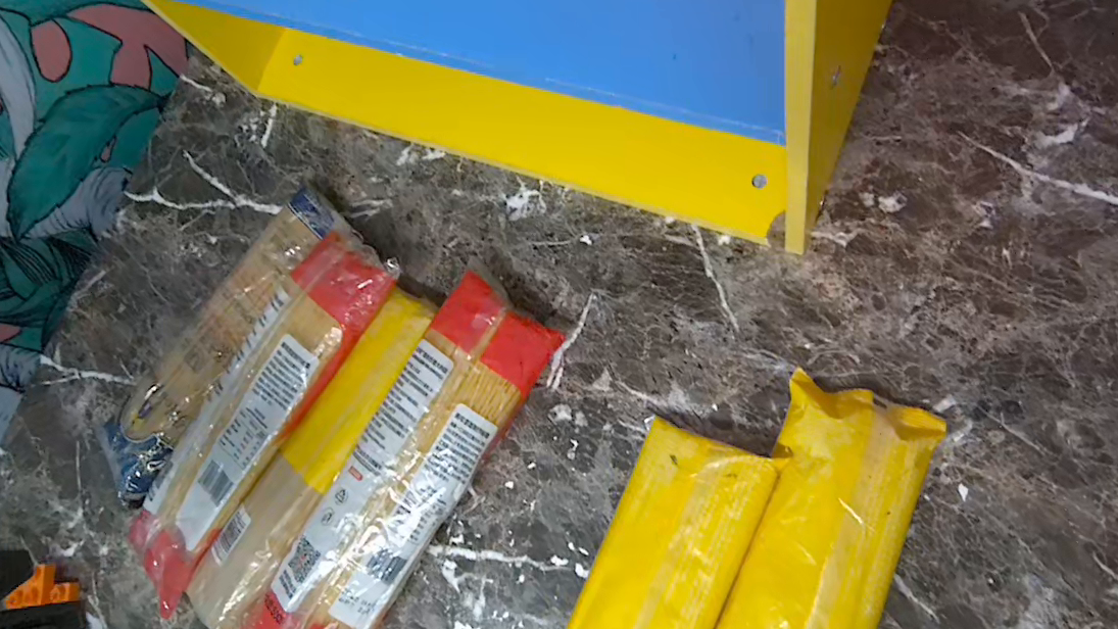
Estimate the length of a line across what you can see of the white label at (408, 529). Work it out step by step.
Actual span ~ 15.9 cm
Opposite edges: (349, 626), (480, 416)
Span in the image = sqrt((480 - 349)**2 + (626 - 416)**2) = 248 px
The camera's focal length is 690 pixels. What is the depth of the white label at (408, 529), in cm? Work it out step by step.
Depth = focal length * actual span / span in the image = 690 * 15.9 / 248 = 44.2 cm
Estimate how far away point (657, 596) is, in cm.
41.2
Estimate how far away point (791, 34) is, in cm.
26.6
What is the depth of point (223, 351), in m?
0.539
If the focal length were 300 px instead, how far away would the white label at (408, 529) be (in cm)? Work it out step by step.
Depth = focal length * actual span / span in the image = 300 * 15.9 / 248 = 19.2 cm
